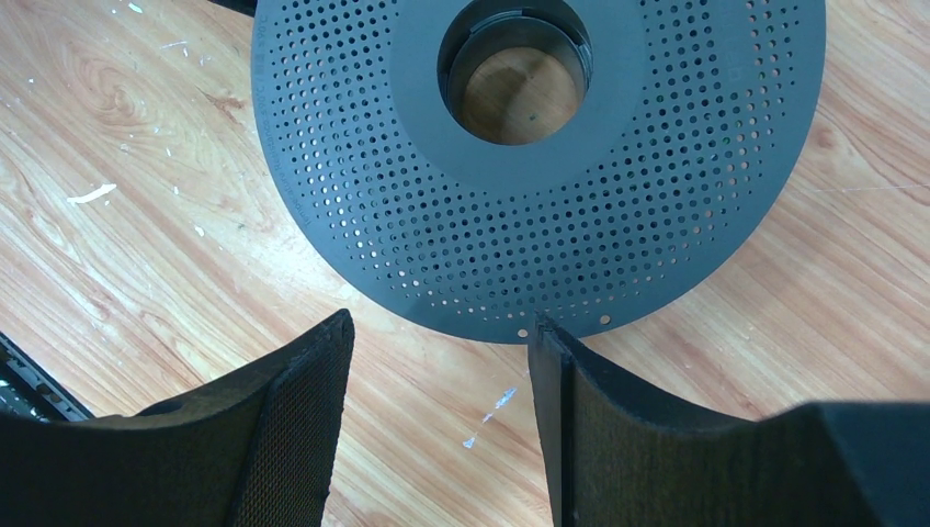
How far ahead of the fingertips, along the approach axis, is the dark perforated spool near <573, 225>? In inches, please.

Looks like 1.5 inches.

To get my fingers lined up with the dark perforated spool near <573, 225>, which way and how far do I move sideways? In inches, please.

It's 1.8 inches to the right.

